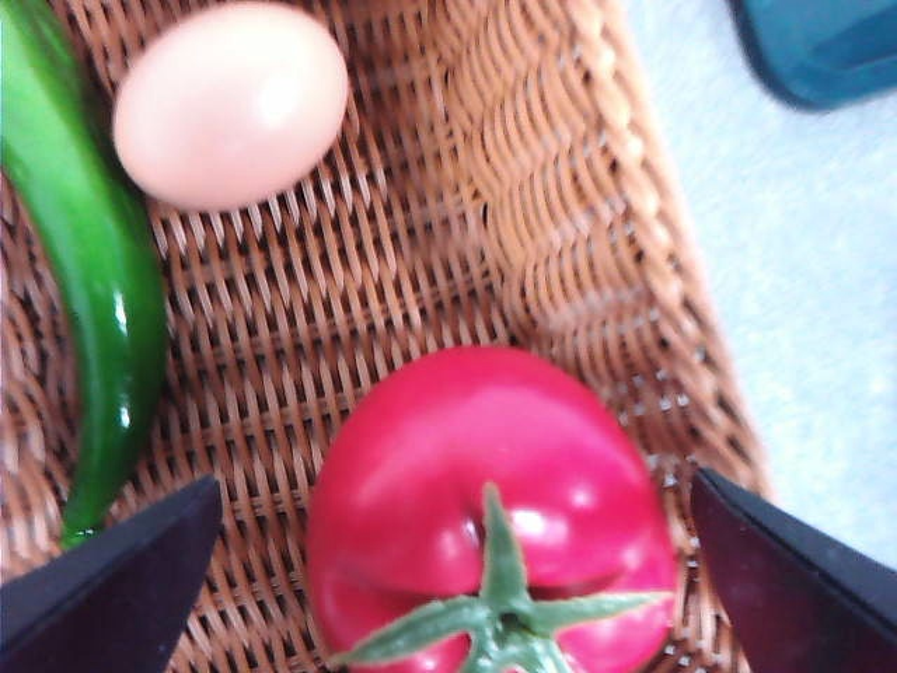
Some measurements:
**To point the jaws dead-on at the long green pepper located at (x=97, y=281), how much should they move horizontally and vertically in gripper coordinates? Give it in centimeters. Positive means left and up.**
(9.0, 2.9)

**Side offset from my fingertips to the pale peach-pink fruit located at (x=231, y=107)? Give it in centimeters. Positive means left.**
5.6

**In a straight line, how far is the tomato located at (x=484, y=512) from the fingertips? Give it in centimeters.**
0.7

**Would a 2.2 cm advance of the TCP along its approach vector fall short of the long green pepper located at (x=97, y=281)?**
yes

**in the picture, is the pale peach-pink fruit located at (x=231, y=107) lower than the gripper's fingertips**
no

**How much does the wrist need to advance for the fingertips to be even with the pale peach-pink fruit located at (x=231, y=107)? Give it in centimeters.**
5.9

